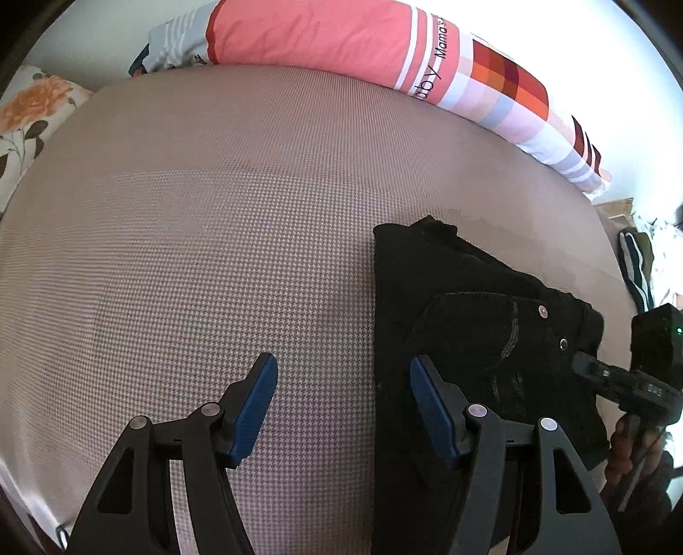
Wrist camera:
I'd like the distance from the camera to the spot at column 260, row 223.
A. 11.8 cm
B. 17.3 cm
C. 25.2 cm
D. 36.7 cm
B
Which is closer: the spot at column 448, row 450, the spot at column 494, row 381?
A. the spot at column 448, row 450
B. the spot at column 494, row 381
A
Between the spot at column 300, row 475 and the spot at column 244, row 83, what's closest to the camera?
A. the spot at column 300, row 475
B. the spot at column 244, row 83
A
